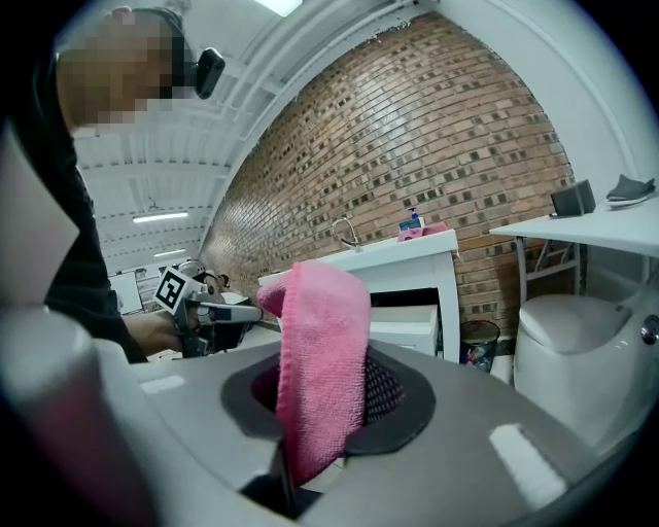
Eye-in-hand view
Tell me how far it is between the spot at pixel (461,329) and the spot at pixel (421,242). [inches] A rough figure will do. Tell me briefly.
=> Best guess: 30 in.
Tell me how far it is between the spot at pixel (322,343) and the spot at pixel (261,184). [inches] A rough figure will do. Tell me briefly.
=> Best guess: 79 in.
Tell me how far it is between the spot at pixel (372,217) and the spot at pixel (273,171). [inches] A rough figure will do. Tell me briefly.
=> Best guess: 48 in.
